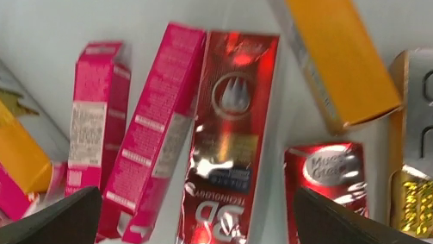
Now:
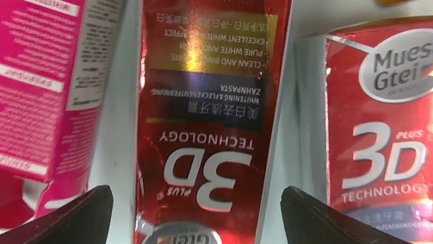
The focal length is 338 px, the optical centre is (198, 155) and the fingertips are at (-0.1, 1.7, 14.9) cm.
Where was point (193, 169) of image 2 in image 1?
[212, 213]
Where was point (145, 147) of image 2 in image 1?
[187, 198]
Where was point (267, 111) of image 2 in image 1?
[251, 184]
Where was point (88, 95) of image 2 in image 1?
[163, 169]
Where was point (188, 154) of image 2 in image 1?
[209, 205]
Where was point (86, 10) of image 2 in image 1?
[168, 128]
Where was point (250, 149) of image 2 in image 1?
[242, 205]
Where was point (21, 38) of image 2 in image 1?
[137, 138]
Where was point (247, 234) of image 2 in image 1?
out of view
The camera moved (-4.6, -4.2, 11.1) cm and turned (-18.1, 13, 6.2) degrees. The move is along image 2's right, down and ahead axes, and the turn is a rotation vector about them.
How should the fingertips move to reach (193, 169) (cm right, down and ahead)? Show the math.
Same point in image 1: (212, 213)
Lens distortion: small
With the camera's turn undone = (212, 213) rotated by (18.1, -13, -6.2) degrees = (135, 107)
Parallax in y = 107 − 169 = -62 px
Pixels from centre = 107 − 155 = -48 px
Depth = (focal length × move down − pixels from centre × move ahead) / parallax = (338 × (-4.2) − (-48) × 11.1) / (-62) = (-1419.6 − (-532.8)) / (-62) = -886.8 / (-62) = 14.3 cm
Right of the camera = (x − centre x) × depth / focal length = (193 − 198) × 14.3 / 338 = -0.2 cm
Down from the camera = (y − centre y) × depth / focal length = (169 − 155) × 14.3 / 338 = 0.6 cm
Offset = (right, down, depth) − fingertips = (-0.2, 0.6, 14.3) − (-0.1, 1.7, 14.9) = (-0.1, -1.1, -0.6) cm
Between the fingers? maybe
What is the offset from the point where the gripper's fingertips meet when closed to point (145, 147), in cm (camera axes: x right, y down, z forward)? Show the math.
Same point in image 1: (187, 198)
Lens distortion: small
With the camera's turn undone = (187, 198) rotated by (18.1, -13, -6.2) degrees = (106, 95)
Parallax in y = 95 − 147 = -52 px
Pixels from centre = 95 − 155 = -60 px
Depth = (focal length × move down − pixels from centre × move ahead) / parallax = (338 × (-4.2) − (-60) × 11.1) / (-52) = (-1419.6 − (-666)) / (-52) = -753.6 / (-52) = 14.5 cm
Right of the camera = (x − centre x) × depth / focal length = (145 − 198) × 14.5 / 338 = -2.3 cm
Down from the camera = (y − centre y) × depth / focal length = (147 − 155) × 14.5 / 338 = -0.3 cm
Offset = (right, down, depth) − fingertips = (-2.3, -0.3, 14.5) − (-0.1, 1.7, 14.9) = (-2.2, -2.0, -0.4) cm
Between the fingers? maybe
